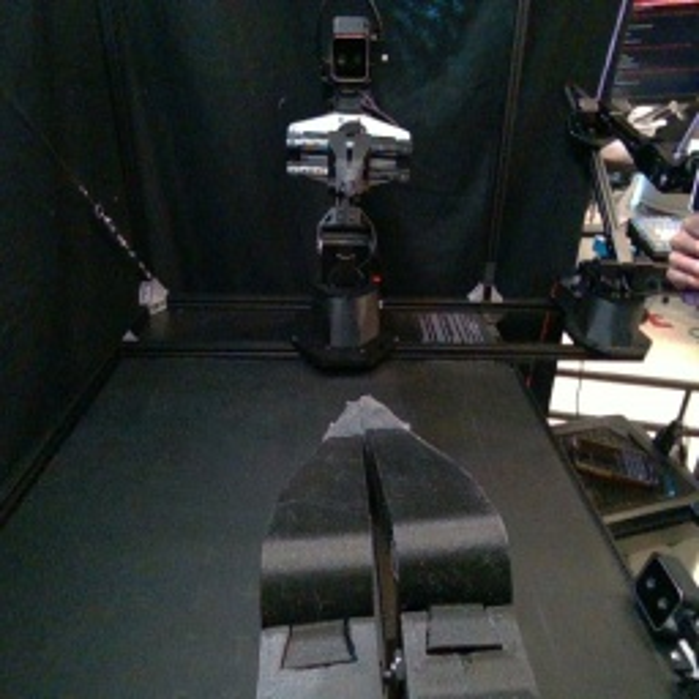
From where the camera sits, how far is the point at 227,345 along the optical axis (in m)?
0.818

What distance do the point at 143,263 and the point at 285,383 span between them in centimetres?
40.8

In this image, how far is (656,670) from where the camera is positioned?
41.0cm

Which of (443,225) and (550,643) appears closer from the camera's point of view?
(550,643)

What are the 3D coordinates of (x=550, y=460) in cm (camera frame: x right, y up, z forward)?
(29.3, -11.5, 62.0)

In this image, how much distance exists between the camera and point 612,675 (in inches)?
15.93

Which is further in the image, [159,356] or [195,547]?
[159,356]

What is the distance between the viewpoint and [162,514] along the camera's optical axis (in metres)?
0.536

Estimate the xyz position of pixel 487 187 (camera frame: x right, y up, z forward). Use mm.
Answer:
(294, 267, 907)

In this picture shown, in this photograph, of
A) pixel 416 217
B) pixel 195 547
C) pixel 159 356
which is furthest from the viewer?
pixel 416 217

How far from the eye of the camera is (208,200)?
36.26 inches

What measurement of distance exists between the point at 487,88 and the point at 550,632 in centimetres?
74.0

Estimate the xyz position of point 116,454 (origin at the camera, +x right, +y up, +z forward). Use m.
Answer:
(-0.335, -0.108, 0.611)

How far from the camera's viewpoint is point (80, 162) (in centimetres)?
70.9

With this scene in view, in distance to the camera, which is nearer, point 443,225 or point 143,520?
point 143,520

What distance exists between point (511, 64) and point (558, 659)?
30.60 inches

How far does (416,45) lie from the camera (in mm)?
834

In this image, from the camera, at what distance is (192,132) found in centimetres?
87.4

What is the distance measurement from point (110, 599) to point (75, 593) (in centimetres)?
4.1

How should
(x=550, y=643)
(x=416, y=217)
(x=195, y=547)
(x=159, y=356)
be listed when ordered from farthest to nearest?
1. (x=416, y=217)
2. (x=159, y=356)
3. (x=195, y=547)
4. (x=550, y=643)

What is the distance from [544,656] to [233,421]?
474 millimetres

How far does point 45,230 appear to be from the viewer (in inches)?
24.62

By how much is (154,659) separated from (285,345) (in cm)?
48.6
